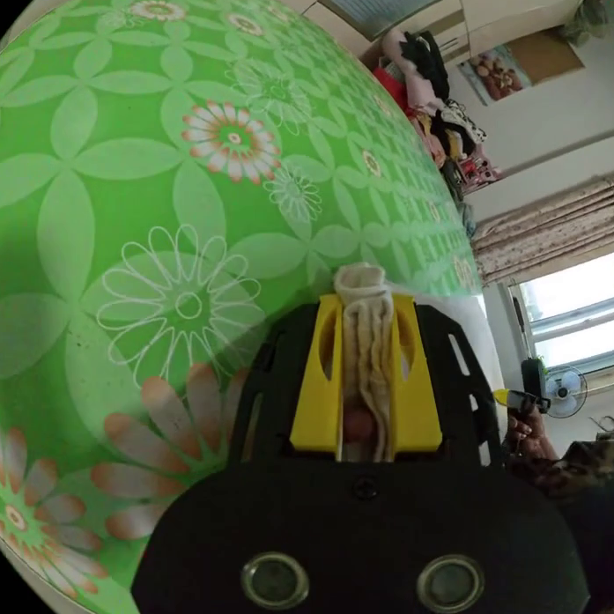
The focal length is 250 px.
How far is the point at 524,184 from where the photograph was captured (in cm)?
118.9

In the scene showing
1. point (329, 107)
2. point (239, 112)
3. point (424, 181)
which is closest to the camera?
point (239, 112)

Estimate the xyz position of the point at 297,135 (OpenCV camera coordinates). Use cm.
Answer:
(-1.6, -16.3, 20.4)

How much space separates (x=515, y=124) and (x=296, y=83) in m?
2.02

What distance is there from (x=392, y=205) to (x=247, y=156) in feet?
0.72

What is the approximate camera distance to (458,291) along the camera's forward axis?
0.44 m

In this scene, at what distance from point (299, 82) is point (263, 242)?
0.820ft

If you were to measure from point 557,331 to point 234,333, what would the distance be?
2930 millimetres

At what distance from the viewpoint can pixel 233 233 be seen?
143 millimetres

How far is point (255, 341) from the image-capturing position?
137 mm

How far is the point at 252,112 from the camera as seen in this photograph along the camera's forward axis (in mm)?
171

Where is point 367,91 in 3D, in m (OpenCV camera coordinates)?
(0.111, -0.478, 0.409)

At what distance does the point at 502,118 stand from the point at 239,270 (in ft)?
7.21

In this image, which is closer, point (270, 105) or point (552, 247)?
point (270, 105)

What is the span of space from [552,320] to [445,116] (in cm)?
222.2

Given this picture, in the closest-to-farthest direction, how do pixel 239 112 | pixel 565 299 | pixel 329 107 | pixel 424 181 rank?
1. pixel 239 112
2. pixel 329 107
3. pixel 424 181
4. pixel 565 299

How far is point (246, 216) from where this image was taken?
15.0 centimetres

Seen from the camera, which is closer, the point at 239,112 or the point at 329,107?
the point at 239,112

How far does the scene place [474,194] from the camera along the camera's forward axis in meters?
1.47

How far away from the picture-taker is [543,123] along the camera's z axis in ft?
2.95

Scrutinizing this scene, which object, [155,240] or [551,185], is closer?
[155,240]

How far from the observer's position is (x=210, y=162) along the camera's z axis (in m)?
0.14

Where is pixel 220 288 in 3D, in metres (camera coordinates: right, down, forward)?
(-0.047, -0.010, 0.131)
